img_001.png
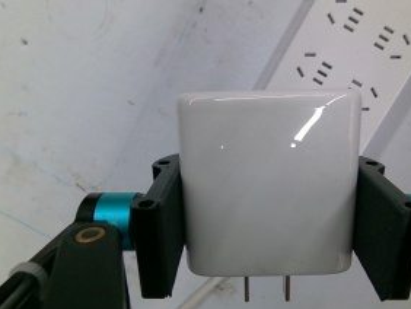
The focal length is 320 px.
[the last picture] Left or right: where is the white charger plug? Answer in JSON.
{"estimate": "right"}
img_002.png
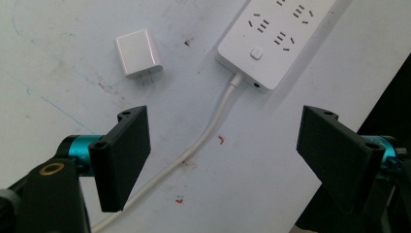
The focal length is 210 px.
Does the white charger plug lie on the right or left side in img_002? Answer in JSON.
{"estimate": "left"}
